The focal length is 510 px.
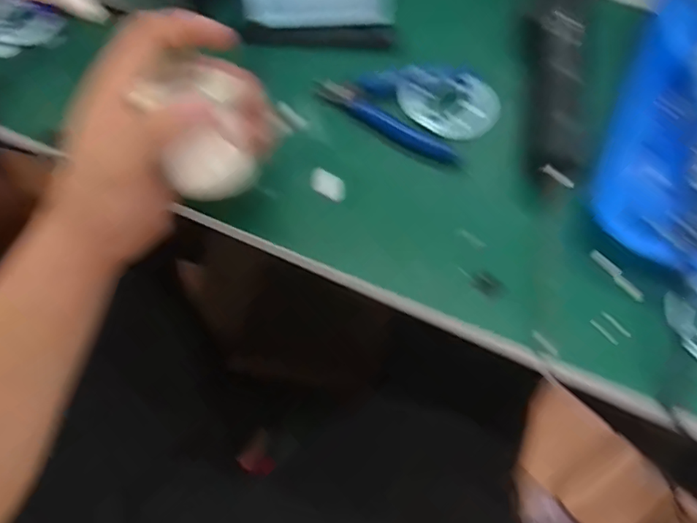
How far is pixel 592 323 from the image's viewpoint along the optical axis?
31.8 cm

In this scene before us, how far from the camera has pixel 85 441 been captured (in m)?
0.600

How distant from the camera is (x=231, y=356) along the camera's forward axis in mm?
698

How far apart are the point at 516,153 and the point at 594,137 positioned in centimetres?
5.1

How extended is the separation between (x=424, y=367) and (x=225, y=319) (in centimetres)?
29.8

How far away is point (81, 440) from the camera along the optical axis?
1.965 feet

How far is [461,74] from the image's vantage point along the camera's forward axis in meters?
0.380

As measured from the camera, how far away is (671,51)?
357 millimetres

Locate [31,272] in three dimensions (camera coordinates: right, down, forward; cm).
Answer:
(-18.8, 0.6, 30.3)

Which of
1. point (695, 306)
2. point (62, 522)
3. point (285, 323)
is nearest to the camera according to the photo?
point (695, 306)

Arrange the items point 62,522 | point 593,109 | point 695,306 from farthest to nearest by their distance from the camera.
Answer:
1. point 62,522
2. point 593,109
3. point 695,306

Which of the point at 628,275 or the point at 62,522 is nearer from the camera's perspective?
the point at 628,275

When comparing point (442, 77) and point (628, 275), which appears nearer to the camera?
point (628, 275)

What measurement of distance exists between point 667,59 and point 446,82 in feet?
0.496

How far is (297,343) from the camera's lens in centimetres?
73.2

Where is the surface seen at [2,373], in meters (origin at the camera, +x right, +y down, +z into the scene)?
(-0.212, 0.069, 0.314)

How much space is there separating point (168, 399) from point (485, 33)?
0.551 m

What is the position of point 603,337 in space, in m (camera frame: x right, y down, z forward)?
(0.158, 0.047, 0.316)

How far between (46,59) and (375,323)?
50.5cm

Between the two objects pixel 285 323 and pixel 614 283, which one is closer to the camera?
pixel 614 283

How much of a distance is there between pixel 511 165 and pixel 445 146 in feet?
0.157

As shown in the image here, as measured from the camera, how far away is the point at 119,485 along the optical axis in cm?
60.9

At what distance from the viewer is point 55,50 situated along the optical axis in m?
0.415
